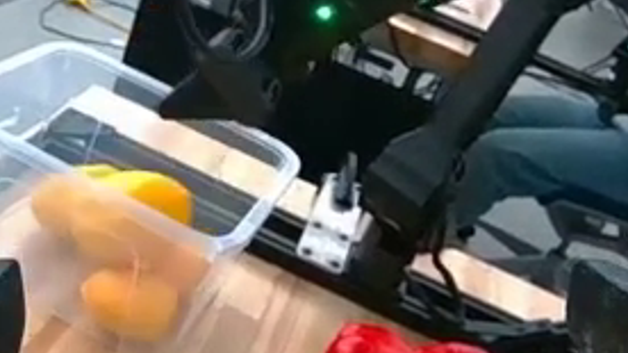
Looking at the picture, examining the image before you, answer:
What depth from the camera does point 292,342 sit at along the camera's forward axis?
655mm

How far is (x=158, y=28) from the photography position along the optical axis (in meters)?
1.736

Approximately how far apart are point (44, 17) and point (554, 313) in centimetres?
259.7

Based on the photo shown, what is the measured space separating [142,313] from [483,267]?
0.466m

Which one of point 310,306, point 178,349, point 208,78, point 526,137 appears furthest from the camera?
point 526,137

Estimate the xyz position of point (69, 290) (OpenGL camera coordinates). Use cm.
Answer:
(-19.2, -8.9, -56.1)

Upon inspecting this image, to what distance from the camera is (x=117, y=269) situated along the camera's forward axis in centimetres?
53.7

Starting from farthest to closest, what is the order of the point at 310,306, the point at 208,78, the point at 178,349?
1. the point at 310,306
2. the point at 178,349
3. the point at 208,78

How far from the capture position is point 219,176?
65.5 centimetres

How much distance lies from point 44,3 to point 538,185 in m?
2.116

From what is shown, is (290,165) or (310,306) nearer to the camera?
(290,165)

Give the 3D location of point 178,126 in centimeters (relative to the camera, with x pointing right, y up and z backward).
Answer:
(-12.3, 4.5, -65.5)

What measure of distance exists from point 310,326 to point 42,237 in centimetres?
26.1

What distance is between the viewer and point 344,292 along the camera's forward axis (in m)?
0.739

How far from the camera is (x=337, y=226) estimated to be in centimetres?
79.9

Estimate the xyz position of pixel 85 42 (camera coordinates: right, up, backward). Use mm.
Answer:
(-911, 533, -2848)

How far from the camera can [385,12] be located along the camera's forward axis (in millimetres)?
463

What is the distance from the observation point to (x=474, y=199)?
2.119 meters

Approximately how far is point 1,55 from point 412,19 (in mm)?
1582

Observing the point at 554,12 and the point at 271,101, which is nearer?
the point at 271,101

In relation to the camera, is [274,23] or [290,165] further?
[290,165]

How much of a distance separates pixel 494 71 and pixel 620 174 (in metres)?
1.445

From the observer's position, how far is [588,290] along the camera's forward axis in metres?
0.108
